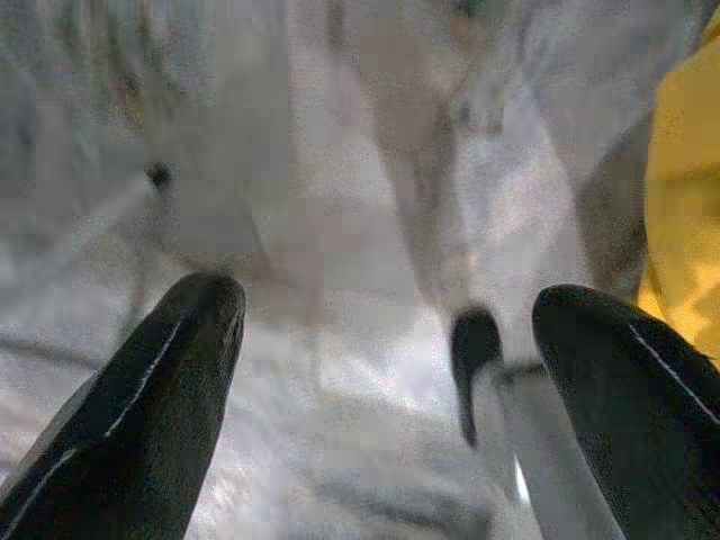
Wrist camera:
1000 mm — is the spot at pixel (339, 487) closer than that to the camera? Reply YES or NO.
YES
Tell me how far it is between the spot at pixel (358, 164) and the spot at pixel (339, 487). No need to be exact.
Just about 469 mm.
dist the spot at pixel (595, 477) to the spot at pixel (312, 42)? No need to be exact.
It comes to 686 mm.
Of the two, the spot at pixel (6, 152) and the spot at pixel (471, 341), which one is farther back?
That would be the spot at pixel (6, 152).
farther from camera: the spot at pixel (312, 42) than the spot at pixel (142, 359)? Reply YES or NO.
YES
